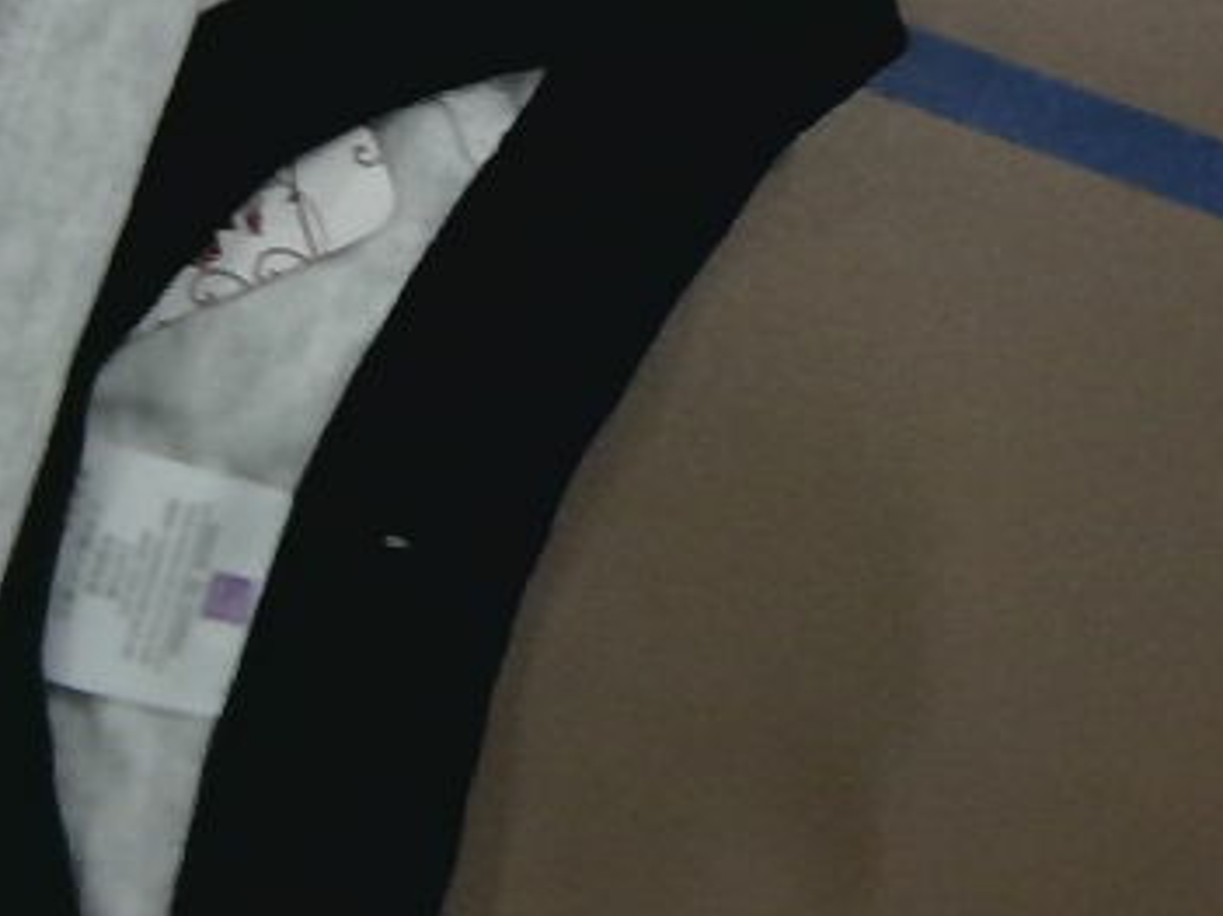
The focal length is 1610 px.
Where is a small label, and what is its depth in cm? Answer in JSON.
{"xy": [165, 548], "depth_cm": 17.4}
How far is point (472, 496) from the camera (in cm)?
18.3
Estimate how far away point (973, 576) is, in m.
0.20
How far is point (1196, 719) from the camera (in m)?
0.20
